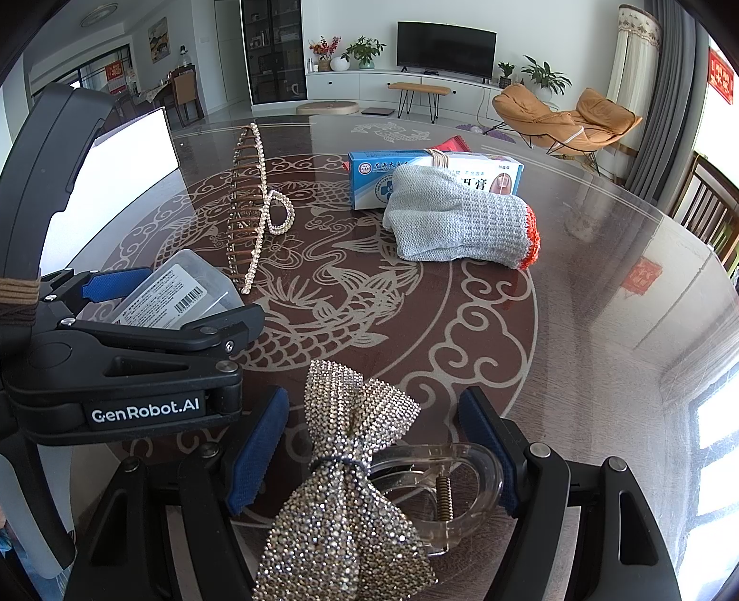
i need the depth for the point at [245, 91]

The picture puts the point at [245, 91] at a depth of 323.5 cm.

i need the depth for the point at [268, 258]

The picture puts the point at [268, 258] at a depth of 18.2 cm.

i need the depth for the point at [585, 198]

The picture puts the point at [585, 198] at a depth of 26.2 cm.

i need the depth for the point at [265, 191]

The picture puts the point at [265, 191] at a depth of 16.2 cm.

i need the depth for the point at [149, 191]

The picture puts the point at [149, 191] at a depth of 29.1 cm.

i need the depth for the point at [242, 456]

The picture puts the point at [242, 456] at a depth of 6.9 cm.

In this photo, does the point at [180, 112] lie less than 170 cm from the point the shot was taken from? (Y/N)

N

